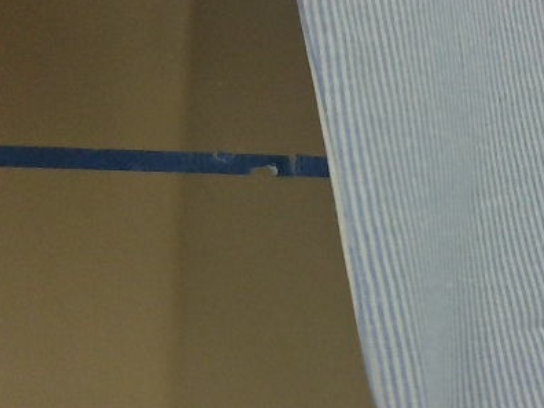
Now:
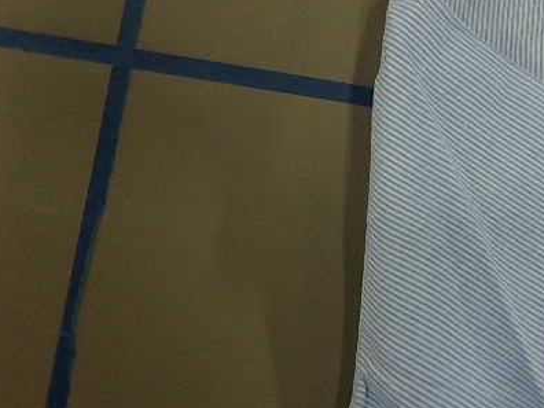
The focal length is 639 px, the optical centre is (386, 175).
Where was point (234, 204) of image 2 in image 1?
out of view
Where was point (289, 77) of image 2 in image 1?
out of view
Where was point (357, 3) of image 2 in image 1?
out of view
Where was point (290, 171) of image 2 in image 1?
out of view
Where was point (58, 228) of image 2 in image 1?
out of view
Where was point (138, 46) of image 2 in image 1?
out of view
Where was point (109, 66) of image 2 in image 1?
out of view
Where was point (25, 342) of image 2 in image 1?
out of view
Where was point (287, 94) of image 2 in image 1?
out of view
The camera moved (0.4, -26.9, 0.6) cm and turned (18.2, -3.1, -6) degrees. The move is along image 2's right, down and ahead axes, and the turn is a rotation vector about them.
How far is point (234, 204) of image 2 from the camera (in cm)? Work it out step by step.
In image 1: out of view, so can't triangulate
Estimated depth ≈ 31.0 cm
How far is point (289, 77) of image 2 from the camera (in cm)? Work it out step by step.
In image 1: out of view, so can't triangulate
Estimated depth ≈ 31.4 cm
